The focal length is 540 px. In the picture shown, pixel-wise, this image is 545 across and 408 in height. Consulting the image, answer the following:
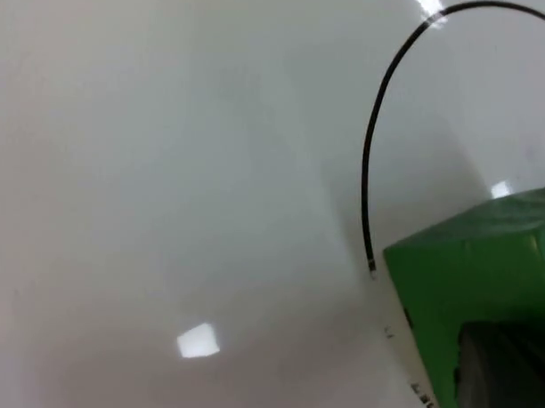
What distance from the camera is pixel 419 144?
173 millimetres

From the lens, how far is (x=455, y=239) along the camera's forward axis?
128 mm

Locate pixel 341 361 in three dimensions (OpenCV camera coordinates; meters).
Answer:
(0.019, 0.043, 0.148)

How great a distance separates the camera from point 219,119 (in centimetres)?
14.5

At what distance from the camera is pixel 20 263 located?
120mm

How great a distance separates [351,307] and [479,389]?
0.054 meters

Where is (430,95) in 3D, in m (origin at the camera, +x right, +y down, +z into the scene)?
(0.051, -0.035, 0.179)

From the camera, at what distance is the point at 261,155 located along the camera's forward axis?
149 mm

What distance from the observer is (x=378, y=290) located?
0.156 metres

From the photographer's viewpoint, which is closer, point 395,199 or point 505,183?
point 395,199

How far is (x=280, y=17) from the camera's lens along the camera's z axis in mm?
159

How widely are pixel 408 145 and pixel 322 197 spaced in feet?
0.120

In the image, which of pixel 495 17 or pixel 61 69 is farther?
pixel 495 17

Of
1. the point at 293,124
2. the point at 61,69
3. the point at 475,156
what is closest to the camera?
the point at 61,69

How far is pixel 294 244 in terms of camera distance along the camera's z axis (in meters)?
0.148

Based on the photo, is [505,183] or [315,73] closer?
[315,73]

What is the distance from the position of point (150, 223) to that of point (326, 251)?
49mm

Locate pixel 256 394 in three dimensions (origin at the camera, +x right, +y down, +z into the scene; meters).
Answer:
(-0.004, 0.047, 0.136)

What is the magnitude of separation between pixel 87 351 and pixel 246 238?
0.152 feet

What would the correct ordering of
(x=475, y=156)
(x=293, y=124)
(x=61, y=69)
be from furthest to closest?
(x=475, y=156) → (x=293, y=124) → (x=61, y=69)

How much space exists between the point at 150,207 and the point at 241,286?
30 mm

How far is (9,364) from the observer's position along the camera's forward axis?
115 millimetres

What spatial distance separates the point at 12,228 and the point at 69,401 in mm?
39
